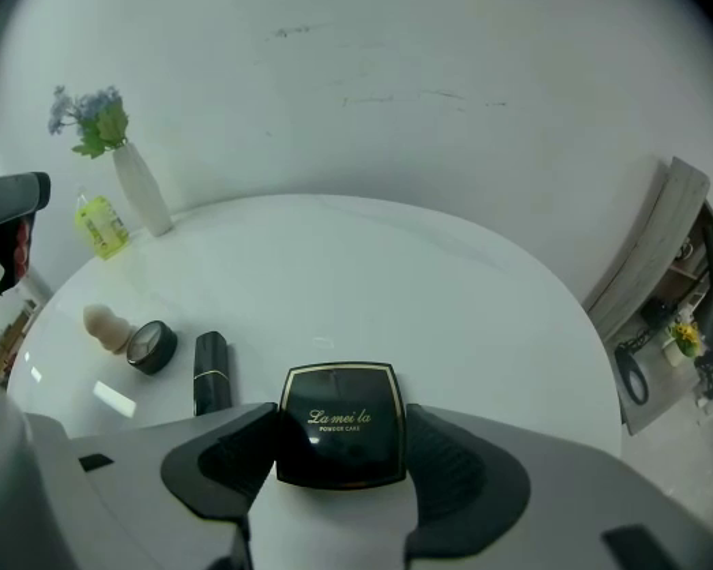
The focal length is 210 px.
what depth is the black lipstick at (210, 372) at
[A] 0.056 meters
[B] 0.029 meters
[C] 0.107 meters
[C] 0.107 meters
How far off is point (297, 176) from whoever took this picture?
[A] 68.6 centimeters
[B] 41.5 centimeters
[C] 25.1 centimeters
[B] 41.5 centimeters
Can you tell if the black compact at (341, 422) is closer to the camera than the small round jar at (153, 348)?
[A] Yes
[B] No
[A] Yes
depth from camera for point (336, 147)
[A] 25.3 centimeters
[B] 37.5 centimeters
[B] 37.5 centimeters
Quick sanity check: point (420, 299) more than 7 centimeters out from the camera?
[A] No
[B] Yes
[B] Yes
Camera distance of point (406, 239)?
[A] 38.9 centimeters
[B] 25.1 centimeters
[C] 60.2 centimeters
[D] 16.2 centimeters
[B] 25.1 centimeters
